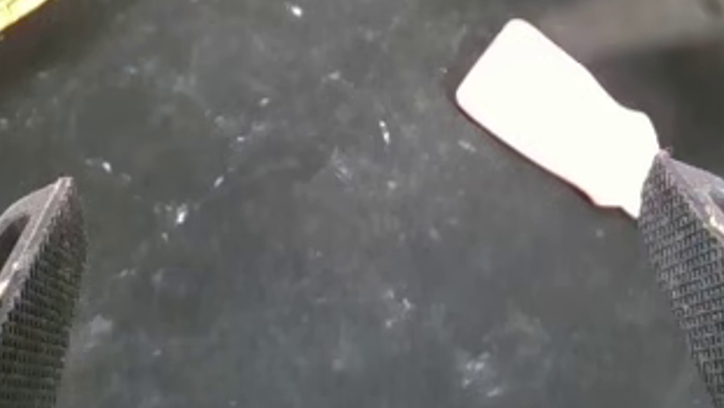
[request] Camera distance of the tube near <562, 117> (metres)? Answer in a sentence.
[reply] In camera coordinates, the tube near <562, 117> has a depth of 0.364m.
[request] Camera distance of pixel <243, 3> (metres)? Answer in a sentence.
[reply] In camera coordinates, pixel <243, 3> has a depth of 0.354m.
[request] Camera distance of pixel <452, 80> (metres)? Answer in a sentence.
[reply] In camera coordinates, pixel <452, 80> has a depth of 0.375m.
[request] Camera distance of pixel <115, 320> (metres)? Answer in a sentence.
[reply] In camera coordinates, pixel <115, 320> has a depth of 0.281m.
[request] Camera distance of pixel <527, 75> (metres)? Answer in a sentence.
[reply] In camera coordinates, pixel <527, 75> has a depth of 0.366m.
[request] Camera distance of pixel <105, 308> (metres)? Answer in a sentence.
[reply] In camera coordinates, pixel <105, 308> has a depth of 0.281m.
